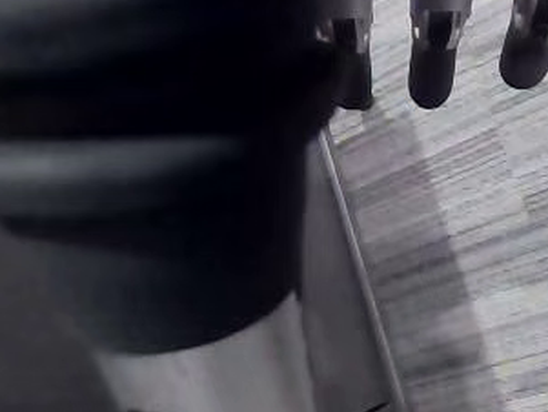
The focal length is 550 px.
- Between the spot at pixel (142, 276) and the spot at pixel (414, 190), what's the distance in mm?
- That's roughly 624 millimeters.
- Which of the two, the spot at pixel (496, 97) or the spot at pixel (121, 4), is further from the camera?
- It's the spot at pixel (496, 97).
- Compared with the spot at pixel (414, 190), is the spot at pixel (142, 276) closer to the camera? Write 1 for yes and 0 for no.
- 1
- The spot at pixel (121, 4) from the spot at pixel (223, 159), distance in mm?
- Roughly 16 millimeters in a straight line.
